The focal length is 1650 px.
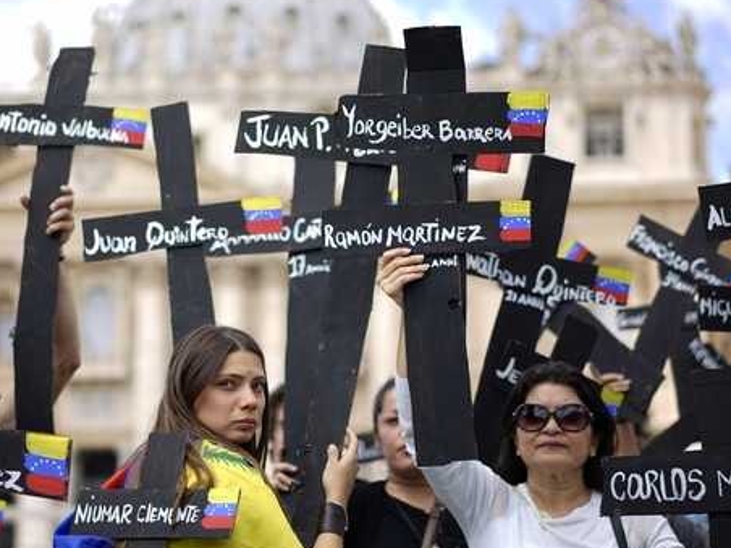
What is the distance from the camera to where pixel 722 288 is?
5.76 m

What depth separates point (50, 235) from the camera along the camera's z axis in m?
5.80

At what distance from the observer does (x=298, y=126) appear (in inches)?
212

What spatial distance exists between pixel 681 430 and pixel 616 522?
233cm

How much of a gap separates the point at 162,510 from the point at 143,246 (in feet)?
7.13

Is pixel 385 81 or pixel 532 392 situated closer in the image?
pixel 532 392

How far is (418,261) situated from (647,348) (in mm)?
2695

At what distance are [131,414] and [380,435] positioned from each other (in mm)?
37883

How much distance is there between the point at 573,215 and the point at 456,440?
38797mm

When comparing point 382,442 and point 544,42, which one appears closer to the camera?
point 382,442

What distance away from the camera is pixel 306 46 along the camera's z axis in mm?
68722

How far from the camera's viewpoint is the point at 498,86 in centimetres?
4307

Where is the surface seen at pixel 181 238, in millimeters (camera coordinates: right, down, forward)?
(-657, -127, 5895)

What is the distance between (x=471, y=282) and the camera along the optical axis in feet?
144

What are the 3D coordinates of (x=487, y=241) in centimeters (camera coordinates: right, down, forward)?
(34, -9, 459)

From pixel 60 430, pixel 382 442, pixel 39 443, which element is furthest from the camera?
pixel 60 430

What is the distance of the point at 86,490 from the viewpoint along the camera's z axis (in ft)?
13.3

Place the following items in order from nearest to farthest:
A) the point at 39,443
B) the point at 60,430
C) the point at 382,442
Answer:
the point at 39,443, the point at 382,442, the point at 60,430

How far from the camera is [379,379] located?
133ft

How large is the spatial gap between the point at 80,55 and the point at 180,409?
243cm

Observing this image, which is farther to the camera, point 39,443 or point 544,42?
point 544,42

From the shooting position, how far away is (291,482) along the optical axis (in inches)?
197

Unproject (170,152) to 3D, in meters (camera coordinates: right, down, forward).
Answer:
(-0.72, -0.45, 6.07)
